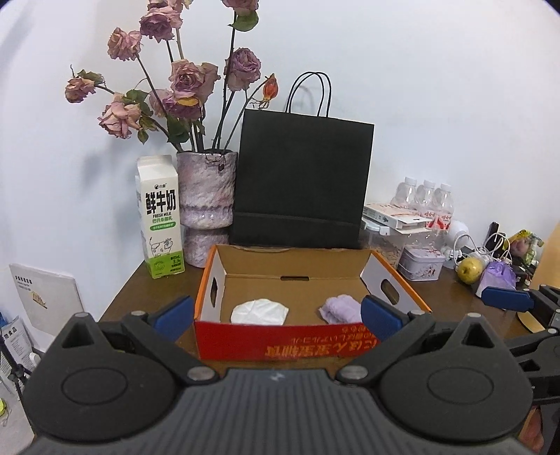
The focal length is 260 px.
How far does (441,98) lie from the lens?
1.716ft

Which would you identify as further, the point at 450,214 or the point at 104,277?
the point at 104,277

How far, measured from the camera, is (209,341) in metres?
0.290

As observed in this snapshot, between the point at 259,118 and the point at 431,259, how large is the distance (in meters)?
0.486

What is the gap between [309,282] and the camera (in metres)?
0.521

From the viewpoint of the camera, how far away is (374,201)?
0.623m

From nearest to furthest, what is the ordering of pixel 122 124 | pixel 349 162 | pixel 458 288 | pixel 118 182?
pixel 122 124
pixel 349 162
pixel 458 288
pixel 118 182

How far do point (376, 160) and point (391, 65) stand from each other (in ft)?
0.821

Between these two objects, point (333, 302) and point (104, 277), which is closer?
point (333, 302)

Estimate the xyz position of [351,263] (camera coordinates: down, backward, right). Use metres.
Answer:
(0.062, -0.528, 0.152)

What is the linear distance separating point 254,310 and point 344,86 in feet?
1.676

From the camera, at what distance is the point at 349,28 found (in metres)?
0.461

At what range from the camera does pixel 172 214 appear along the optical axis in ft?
1.503

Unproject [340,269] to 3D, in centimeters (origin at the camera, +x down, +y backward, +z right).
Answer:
(7.5, -53.2, 12.9)

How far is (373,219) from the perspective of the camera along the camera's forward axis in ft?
1.780

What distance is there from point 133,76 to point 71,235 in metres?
0.492

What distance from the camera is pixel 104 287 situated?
2.211ft
